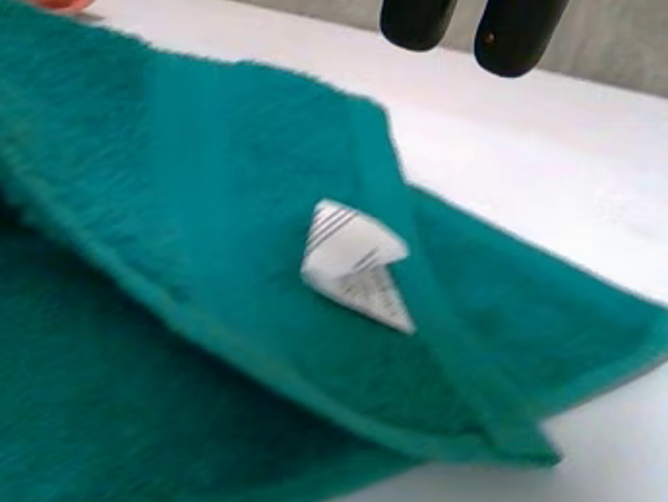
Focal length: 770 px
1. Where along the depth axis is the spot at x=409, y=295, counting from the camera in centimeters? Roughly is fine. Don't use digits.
Twenty-six centimetres
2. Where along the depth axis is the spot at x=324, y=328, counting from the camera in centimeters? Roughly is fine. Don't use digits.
Twenty-four centimetres
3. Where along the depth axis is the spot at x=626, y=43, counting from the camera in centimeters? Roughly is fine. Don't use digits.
Fifty-six centimetres
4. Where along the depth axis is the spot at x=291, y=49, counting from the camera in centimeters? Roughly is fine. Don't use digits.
Fifty-seven centimetres
